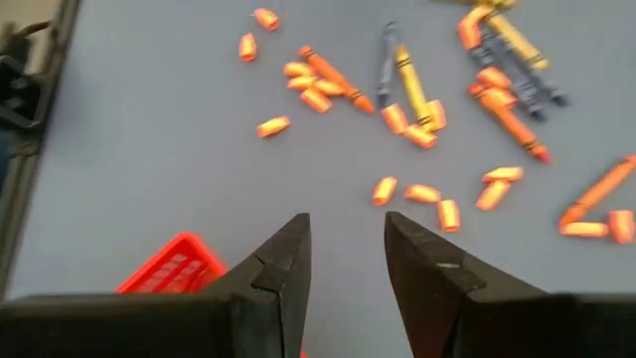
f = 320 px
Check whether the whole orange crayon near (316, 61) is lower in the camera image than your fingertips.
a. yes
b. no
b. no
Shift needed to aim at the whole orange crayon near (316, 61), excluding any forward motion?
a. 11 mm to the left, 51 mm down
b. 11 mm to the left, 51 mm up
b. 11 mm to the left, 51 mm up
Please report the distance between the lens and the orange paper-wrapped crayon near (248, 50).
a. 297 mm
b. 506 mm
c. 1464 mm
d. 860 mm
a. 297 mm
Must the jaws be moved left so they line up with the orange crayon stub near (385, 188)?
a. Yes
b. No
b. No
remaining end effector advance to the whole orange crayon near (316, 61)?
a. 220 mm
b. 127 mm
a. 220 mm
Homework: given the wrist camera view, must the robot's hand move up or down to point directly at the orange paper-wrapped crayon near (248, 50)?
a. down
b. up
b. up
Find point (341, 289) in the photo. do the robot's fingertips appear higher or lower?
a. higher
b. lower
a. higher
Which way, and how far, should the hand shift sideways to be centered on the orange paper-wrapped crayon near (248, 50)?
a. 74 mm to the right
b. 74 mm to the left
b. 74 mm to the left
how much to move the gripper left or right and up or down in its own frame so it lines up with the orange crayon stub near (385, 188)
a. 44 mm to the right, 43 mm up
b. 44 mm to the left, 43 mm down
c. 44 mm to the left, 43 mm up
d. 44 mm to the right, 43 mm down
d. 44 mm to the right, 43 mm down
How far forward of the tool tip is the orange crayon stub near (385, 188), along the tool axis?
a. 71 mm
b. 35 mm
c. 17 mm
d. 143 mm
d. 143 mm
